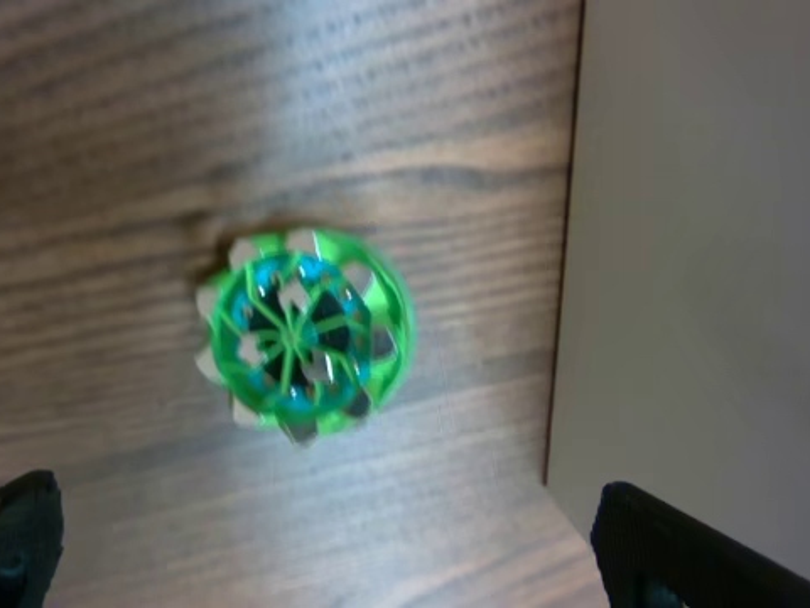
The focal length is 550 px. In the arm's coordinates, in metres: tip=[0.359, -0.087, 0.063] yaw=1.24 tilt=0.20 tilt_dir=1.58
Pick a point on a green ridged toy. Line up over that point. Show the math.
Green ridged toy: pixel (307, 313)
Where the gripper would land: (298, 388)
Error right in the picture ≈ 0.003 m
Error up in the picture ≈ 0.018 m
Picture right, in the arm's axes = (cos(yaw), sin(yaw)) = (cos(1.24), sin(1.24)) = (0.325, 0.946)
Picture up, in the arm's axes = (-sin(yaw), cos(yaw)) = (-0.946, 0.325)
Move = error right × picture right + error up × picture up = 0.003 × (0.325, 0.946) + 0.018 × (-0.946, 0.325) = (-0.016, 0.009) m
Target = tip + move = (0.359, -0.087) + (-0.016, 0.009) = (0.343, -0.078) m
Distance to move = √((-0.016)² + 0.009²) = 0.018 m
Lined up to begin with (within 0.02 m)? 0.018 < 0.02, so yes
